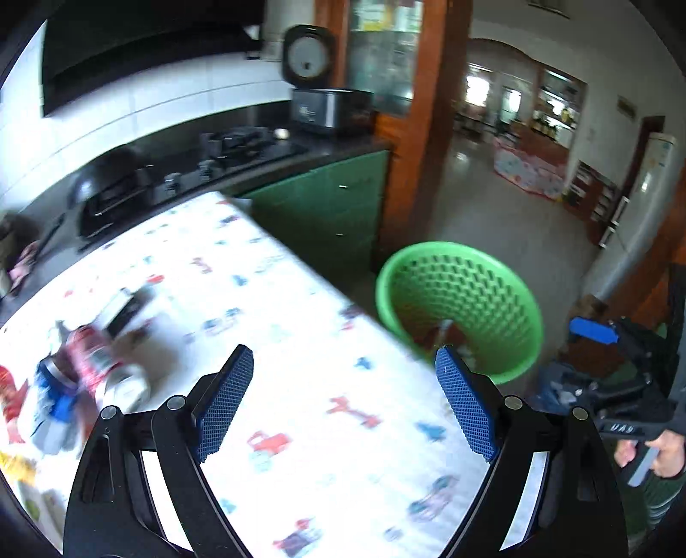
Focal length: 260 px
Input: Find the distance between pixel <553, 271> and the camera. (Unit: centimeters) Tell me briefly.
Output: Relative to the camera, pixel <553, 271> sits at a depth of 170.0 cm.
Input: Could you estimate how far the patterned table at <300, 335> is from the camera? (Unit: centimeters) Tell me briefly.
Output: The camera is separated from the patterned table at <300, 335> by 27.9 cm.
Input: Determine whether pixel <219, 85> is located at a distance greater than 30 cm from the camera.
Output: yes
